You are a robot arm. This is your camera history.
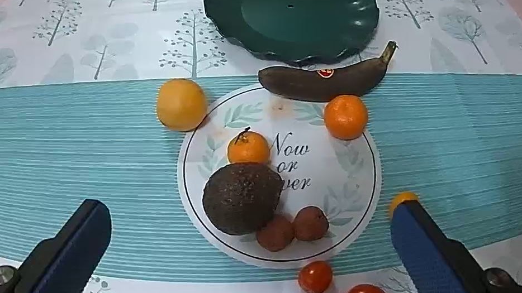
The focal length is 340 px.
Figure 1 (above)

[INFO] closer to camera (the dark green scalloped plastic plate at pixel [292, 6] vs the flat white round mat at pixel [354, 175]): The flat white round mat.
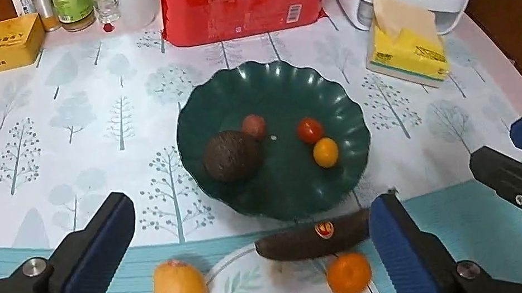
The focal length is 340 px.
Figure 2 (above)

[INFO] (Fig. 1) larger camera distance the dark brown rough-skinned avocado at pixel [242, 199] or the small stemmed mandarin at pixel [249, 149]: The small stemmed mandarin.
